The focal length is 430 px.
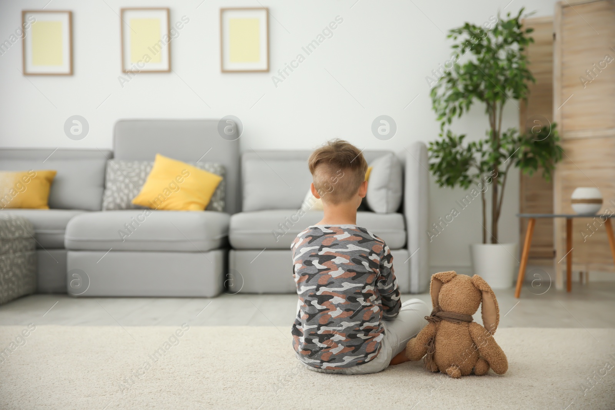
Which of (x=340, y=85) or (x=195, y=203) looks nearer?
(x=195, y=203)

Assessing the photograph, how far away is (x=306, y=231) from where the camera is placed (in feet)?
3.79

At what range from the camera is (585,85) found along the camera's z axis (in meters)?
2.63

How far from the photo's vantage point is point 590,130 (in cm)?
263

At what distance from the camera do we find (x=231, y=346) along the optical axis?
4.89 ft

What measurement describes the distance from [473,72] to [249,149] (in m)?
1.63

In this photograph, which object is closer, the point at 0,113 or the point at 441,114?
the point at 441,114

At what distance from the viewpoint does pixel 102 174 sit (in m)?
3.01

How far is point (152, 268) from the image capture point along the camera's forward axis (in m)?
2.33

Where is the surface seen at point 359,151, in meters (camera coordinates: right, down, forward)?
(0.14, -0.14, 1.16)

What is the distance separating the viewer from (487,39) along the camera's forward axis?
8.85 ft

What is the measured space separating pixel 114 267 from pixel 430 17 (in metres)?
2.73

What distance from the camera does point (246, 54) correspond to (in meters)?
3.23

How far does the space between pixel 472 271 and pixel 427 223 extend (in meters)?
0.80

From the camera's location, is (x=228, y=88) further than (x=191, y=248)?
Yes

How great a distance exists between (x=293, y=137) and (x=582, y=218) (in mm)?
2009

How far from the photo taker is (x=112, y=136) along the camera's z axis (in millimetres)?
3299

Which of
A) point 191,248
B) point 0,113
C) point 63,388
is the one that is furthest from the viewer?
point 0,113

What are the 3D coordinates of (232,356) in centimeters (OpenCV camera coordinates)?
(-24, 49, 138)

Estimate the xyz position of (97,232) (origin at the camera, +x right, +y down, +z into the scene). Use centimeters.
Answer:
(-114, 15, 232)

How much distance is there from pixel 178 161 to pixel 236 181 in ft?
1.52

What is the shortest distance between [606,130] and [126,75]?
3.30m

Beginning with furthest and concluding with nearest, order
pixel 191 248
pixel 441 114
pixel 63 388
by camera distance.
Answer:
pixel 441 114
pixel 191 248
pixel 63 388
